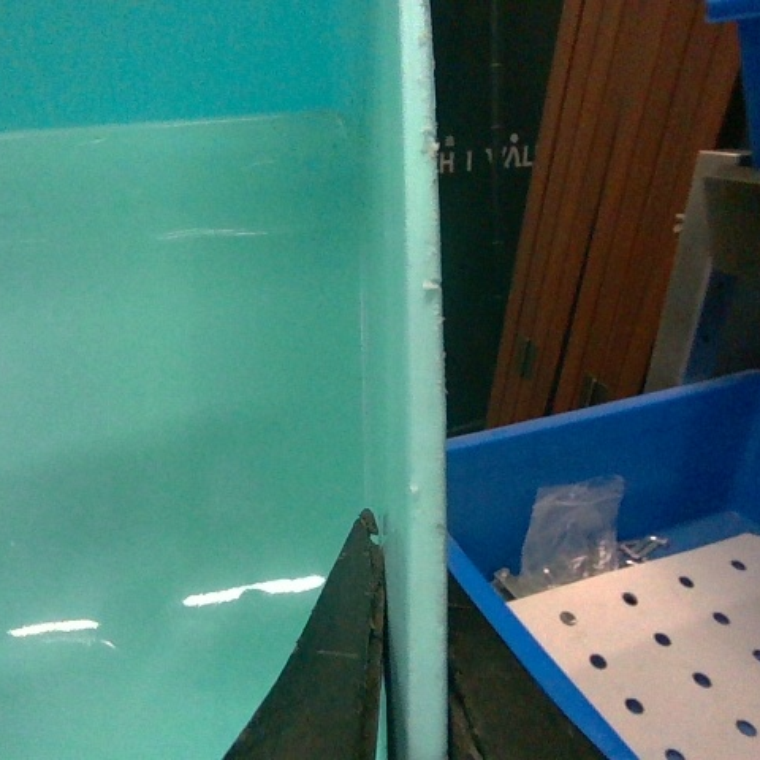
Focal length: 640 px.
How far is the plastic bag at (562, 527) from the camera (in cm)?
59.3
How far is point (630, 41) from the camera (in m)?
0.71
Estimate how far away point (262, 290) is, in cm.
17.7
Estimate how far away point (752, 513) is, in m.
0.59
